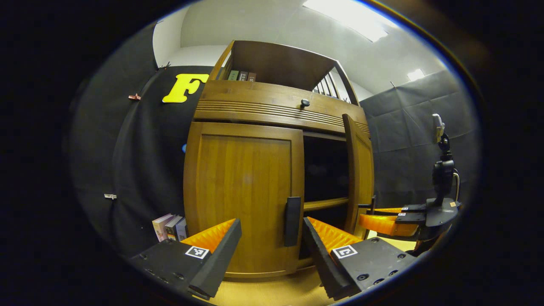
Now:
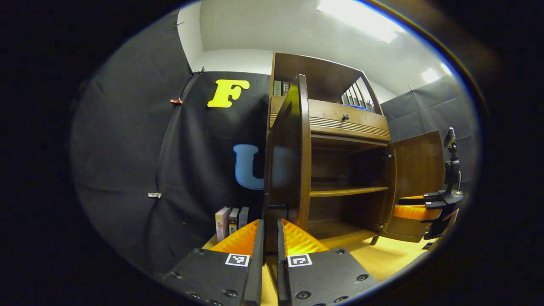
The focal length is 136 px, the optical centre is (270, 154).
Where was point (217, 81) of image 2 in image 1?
[178, 76]
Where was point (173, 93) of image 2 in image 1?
[132, 89]
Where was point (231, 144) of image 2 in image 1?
[180, 143]
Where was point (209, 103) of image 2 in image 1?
[164, 99]
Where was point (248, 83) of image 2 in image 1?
[207, 77]
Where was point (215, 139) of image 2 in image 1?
[164, 137]
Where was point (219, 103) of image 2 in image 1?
[174, 98]
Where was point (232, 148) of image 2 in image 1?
[181, 148]
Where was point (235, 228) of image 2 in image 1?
[174, 237]
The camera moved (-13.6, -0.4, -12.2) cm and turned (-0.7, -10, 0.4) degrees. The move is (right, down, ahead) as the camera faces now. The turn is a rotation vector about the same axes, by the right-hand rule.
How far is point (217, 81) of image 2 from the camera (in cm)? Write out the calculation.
In image 1: (178, 76)
Lens distortion: too large to triangulate
Depth by eye ≈ 88.5 cm
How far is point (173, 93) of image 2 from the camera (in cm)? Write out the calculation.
In image 1: (132, 89)
Lens distortion: too large to triangulate
Depth by eye ≈ 65.5 cm
